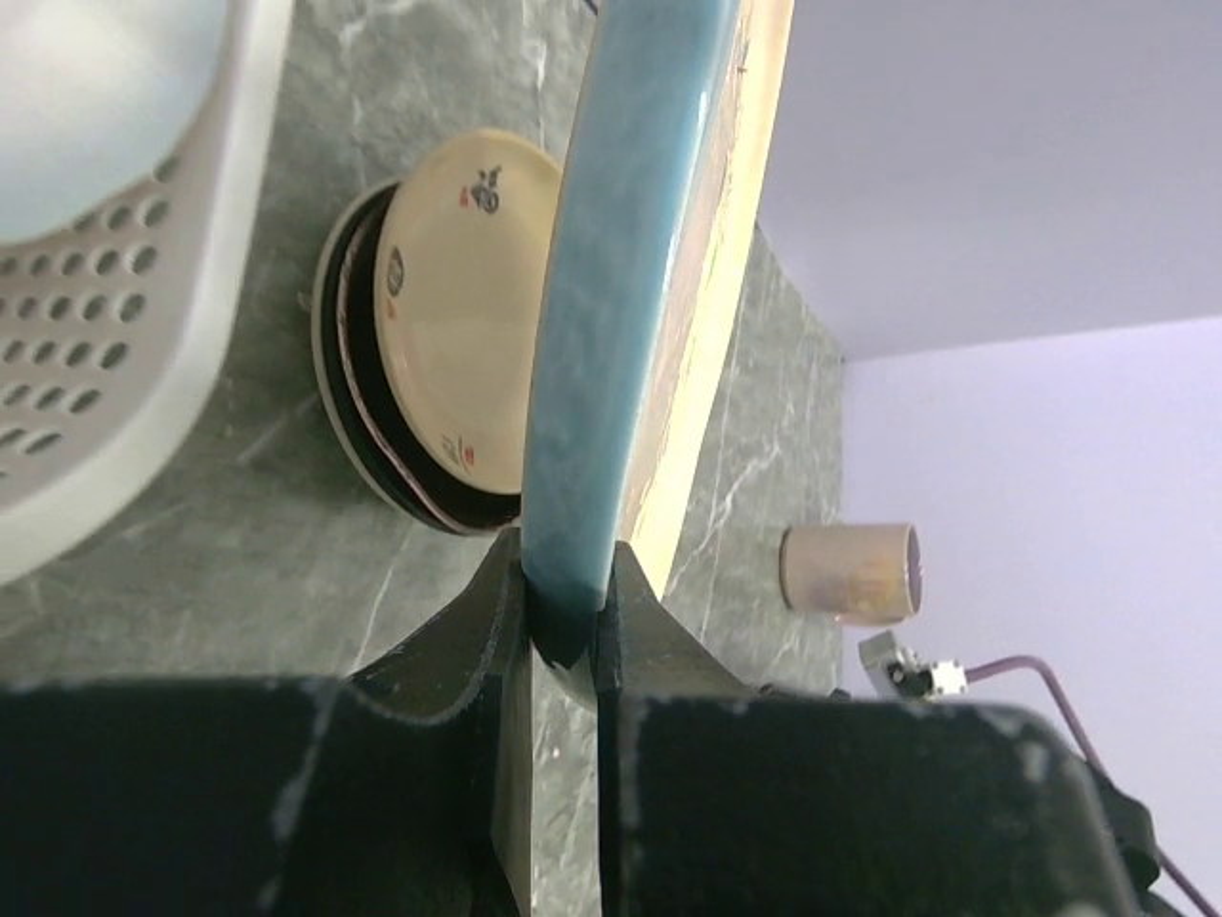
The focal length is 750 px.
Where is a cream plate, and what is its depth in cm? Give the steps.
Location: (464, 247)
Edge pixels: (437, 460), (480, 133)
Size in pixels = sqrt((480 - 437)^2 + (460 - 133)^2) = 330 px
True size ≈ 13.2 cm
Depth = focal length * true size / size in pixels = 750 * 13.2 / 330 = 30.0 cm
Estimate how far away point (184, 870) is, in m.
0.029
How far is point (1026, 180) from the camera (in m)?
0.624
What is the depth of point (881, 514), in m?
0.949
